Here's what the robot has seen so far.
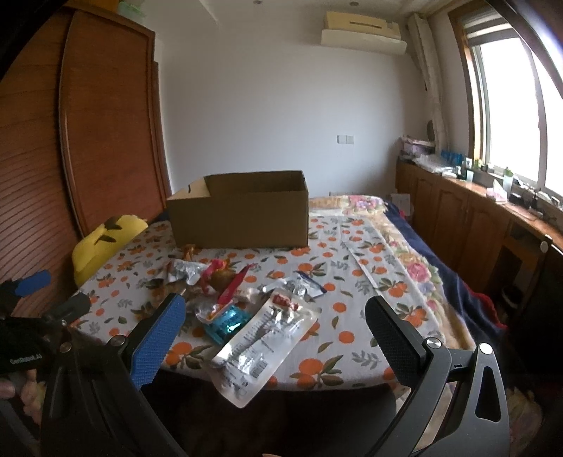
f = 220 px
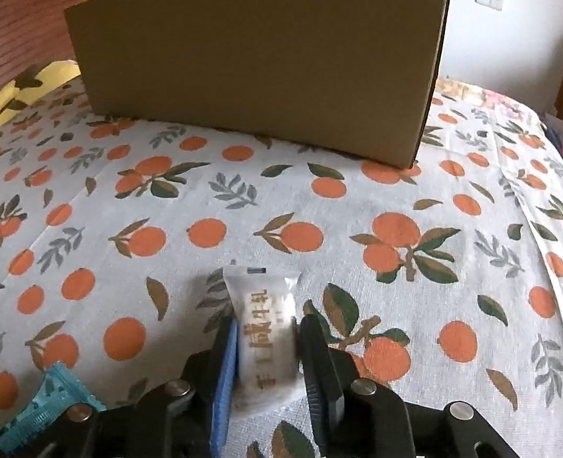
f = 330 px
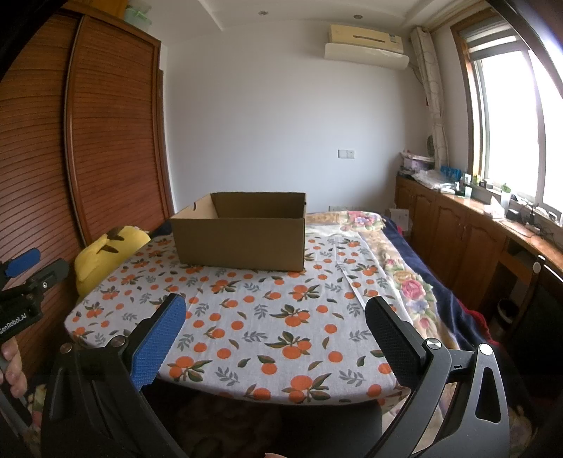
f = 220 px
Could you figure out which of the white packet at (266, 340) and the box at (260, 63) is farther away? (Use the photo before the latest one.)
The box.

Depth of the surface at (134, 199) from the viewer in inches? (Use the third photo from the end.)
Around 39.5 inches.

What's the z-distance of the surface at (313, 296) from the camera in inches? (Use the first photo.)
Around 12.3 inches.

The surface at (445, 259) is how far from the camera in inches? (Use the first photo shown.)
Around 50.2 inches.

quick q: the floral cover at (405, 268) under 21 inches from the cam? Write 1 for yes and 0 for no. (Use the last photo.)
0

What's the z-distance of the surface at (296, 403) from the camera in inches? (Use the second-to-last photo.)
Around 4.2 inches.

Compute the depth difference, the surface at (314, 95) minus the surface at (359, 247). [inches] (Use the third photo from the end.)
Around 54.0 inches.

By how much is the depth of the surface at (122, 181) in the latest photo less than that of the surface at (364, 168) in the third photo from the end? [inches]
46.6 inches.

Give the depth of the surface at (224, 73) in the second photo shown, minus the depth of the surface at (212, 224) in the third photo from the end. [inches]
-9.4 inches.

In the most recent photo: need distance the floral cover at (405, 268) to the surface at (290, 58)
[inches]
Around 85.1 inches.

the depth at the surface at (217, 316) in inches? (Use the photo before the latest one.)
Around 5.2 inches.

